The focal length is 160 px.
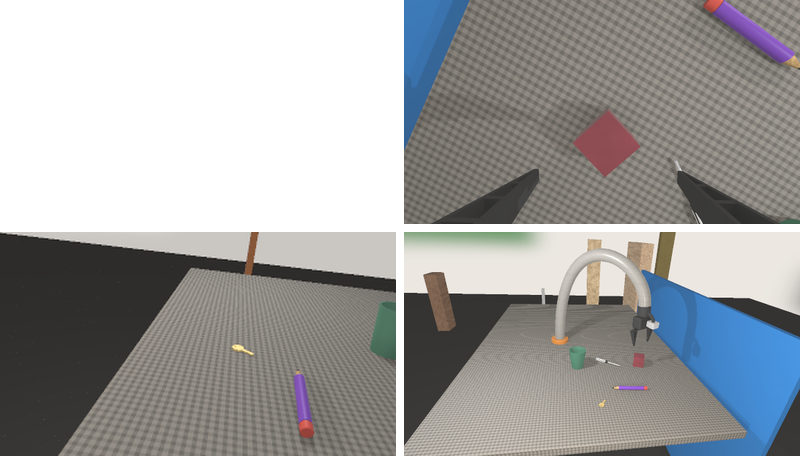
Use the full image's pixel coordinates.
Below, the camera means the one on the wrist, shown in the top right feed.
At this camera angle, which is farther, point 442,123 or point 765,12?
point 442,123

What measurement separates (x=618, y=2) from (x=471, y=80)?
0.673ft

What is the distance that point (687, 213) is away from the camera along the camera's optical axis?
0.209 metres

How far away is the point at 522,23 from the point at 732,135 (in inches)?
11.55

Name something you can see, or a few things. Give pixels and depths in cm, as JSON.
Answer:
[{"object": "block", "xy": [606, 142], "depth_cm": 15.5}, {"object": "marker", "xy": [752, 32], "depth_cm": 17.3}]

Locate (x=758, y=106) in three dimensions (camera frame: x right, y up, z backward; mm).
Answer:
(191, 7, -193)

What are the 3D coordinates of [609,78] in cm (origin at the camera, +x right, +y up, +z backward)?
(0.9, 4.1, -19.5)

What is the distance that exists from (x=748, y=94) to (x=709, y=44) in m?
0.077

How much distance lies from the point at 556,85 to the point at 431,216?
25.5 centimetres

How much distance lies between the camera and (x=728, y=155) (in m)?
0.200

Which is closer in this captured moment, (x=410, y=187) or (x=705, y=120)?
(x=705, y=120)

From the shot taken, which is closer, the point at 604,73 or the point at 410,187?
the point at 604,73

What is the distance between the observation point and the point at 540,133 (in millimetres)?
205

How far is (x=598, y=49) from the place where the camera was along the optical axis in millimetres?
192

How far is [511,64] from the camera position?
0.647 ft

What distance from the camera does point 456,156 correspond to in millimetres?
211

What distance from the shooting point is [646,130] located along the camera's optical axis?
200 millimetres

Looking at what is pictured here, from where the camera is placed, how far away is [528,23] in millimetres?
192
